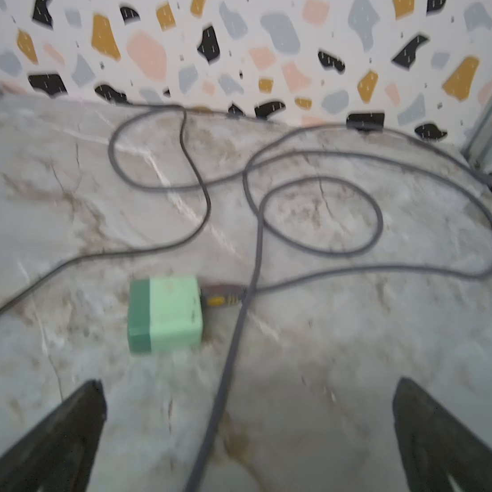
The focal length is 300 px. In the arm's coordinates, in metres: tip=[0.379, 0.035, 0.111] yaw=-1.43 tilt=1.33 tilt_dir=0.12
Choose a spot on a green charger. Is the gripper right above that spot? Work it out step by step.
Green charger: at (164, 315)
Spot straight below the gripper: (238, 473)
Error right in the image ≈ -0.048 m
Error up in the image ≈ 0.065 m
Image right, in the arm's axes = (cos(yaw), sin(yaw)) = (cos(-1.43), sin(-1.43)) = (0.140, -0.990)
Image up, in the arm's axes = (-sin(yaw), cos(yaw)) = (0.990, 0.140)
Move = error right × image right + error up × image up = -0.048 × (0.140, -0.990) + 0.065 × (0.990, 0.140) = (0.058, 0.057) m
Goal = tip + move = (0.379, 0.035) + (0.058, 0.057) = (0.437, 0.092) m
Length of the move = √(0.058² + 0.057²) = 0.081 m
Lined up (within 0.02 m)? 0.081 ≥ 0.02, so no
